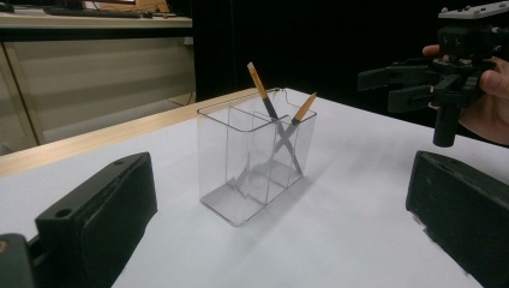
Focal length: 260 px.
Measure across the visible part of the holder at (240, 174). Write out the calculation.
True size ≈ 14.9 cm
Edge pixels: (199, 189), (296, 103)
Apparent size = √((296 - 199)² + (189 - 103)²) = 130 px
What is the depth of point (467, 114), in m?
0.329
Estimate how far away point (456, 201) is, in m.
0.076
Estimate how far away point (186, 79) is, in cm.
193.7
